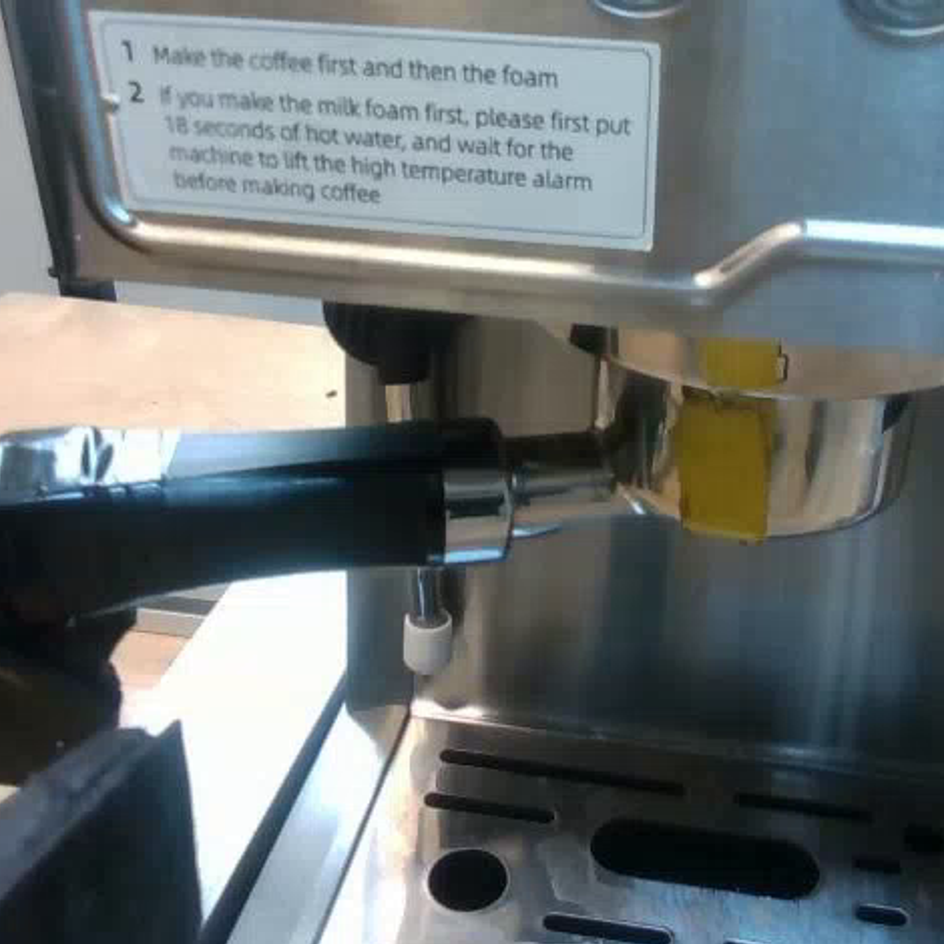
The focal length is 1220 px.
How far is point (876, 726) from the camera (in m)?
0.333
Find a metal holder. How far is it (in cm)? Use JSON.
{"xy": [800, 452], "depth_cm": 21.7}
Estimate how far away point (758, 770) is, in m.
0.332
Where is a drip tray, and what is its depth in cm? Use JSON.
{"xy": [740, 844], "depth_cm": 30.8}
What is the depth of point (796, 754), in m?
0.338
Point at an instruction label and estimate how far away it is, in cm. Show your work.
Position in the image: (378, 131)
Edge pixels: (105, 115), (654, 149)
Size in the image = √((654 − 105)² + (149 − 115)²) = 550 px
True size ≈ 7.1 cm
Distance = focal length × true size / size in the image = 1220 × 7.1 / 550 = 15.7 cm
